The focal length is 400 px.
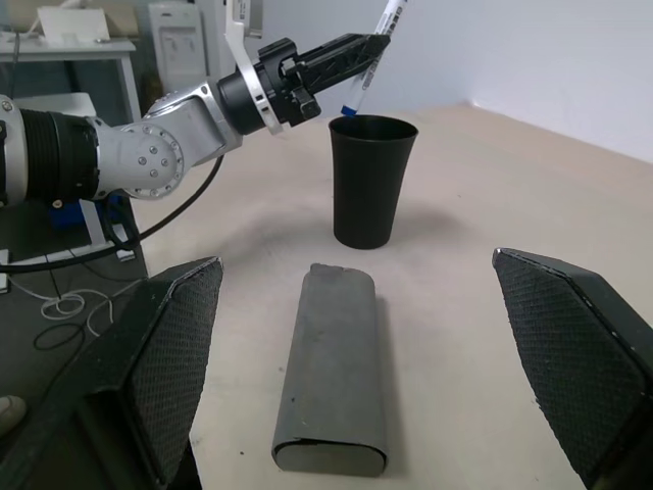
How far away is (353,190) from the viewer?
36.1 cm

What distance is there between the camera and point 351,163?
0.343m

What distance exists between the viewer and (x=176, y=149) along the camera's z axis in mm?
312

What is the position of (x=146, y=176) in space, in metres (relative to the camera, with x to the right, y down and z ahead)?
(-0.131, -0.052, 0.301)

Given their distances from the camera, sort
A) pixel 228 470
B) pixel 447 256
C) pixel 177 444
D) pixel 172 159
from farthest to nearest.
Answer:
pixel 447 256 > pixel 172 159 > pixel 228 470 > pixel 177 444

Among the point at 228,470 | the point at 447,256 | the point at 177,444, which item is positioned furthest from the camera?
the point at 447,256

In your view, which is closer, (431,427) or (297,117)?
(431,427)

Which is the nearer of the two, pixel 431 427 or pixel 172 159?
pixel 431 427

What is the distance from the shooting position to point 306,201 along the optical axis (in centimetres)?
49.0

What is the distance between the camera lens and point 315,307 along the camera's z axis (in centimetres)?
27.8

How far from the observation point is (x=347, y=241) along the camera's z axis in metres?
0.402

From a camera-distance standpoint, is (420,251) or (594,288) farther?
(420,251)

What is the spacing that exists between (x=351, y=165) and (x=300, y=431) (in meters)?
0.218

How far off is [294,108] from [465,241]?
225 millimetres

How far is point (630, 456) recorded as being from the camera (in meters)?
0.060

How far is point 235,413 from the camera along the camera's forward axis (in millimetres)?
248

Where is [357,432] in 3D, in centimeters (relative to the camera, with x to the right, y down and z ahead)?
(1.9, 9.5, 20.4)

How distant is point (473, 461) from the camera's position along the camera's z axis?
8.74 inches

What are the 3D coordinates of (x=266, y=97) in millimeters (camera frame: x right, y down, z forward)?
(-43, -116, 315)

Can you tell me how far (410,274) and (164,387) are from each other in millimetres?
323

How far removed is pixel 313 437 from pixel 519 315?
0.476ft

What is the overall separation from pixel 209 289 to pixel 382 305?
0.255 m

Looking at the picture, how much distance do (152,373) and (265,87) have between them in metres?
0.288
